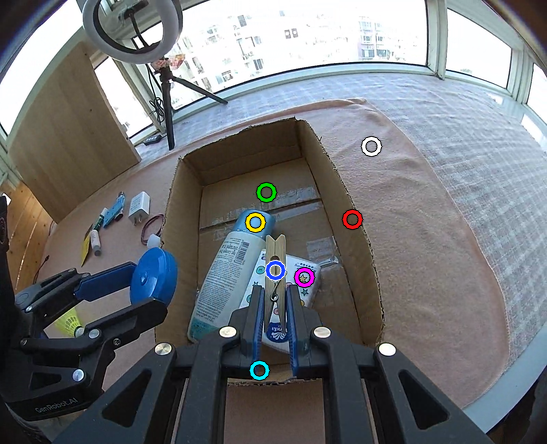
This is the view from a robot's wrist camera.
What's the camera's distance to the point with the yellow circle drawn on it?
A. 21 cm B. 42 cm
A. 21 cm

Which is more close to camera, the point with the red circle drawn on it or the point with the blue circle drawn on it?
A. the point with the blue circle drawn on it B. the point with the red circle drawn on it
A. the point with the blue circle drawn on it

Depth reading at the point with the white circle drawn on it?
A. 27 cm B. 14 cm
A. 27 cm

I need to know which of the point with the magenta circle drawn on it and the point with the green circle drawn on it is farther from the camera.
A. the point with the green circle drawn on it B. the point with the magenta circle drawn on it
A. the point with the green circle drawn on it

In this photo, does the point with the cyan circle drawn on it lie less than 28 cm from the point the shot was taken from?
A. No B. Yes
B. Yes

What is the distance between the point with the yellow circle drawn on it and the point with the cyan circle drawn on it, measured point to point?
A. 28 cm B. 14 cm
B. 14 cm

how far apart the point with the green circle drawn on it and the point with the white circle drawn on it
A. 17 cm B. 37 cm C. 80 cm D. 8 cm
A. 17 cm

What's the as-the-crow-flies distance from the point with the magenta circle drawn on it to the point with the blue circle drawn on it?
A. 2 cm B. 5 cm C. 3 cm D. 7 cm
B. 5 cm

